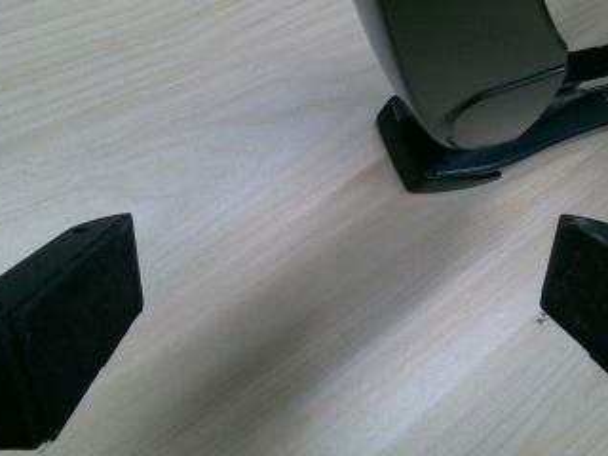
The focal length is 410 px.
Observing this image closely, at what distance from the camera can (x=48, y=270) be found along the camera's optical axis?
0.228 ft

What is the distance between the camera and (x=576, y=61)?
7.22 inches

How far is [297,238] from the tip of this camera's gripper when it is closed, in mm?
67

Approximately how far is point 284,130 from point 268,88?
0.023 meters

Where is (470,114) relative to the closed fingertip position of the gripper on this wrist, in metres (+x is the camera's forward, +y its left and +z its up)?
(0.011, -0.038, 0.036)

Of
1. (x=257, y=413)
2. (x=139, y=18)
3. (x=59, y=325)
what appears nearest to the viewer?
(x=59, y=325)

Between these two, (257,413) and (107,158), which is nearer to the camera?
(257,413)

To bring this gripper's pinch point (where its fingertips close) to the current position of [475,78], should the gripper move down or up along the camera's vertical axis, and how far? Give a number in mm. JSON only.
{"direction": "up", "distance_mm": 40}

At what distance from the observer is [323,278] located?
0.173 metres

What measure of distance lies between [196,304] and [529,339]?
0.144m

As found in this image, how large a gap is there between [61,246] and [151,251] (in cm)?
8.8

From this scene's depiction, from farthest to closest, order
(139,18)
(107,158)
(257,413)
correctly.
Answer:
1. (139,18)
2. (107,158)
3. (257,413)

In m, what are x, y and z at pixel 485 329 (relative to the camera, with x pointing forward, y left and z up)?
(0.178, -0.079, -0.044)

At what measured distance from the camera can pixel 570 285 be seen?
0.084 meters

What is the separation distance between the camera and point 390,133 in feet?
0.633

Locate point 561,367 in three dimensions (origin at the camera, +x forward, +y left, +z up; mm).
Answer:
(178, -114, -62)

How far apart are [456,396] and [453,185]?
9.3 cm

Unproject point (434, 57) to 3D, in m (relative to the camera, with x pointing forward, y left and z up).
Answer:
(0.091, -0.029, 0.038)

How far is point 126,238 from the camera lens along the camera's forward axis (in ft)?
0.295

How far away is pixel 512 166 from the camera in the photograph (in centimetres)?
19.7

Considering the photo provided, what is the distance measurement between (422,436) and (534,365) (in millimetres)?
61

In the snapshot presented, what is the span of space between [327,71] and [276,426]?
0.163m

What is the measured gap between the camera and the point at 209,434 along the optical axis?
0.484 feet

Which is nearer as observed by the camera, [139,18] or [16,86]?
[16,86]

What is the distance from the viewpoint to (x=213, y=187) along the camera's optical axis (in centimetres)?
17.7

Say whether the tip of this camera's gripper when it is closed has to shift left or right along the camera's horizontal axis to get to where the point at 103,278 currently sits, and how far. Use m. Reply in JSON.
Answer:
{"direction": "left", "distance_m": 0.052}
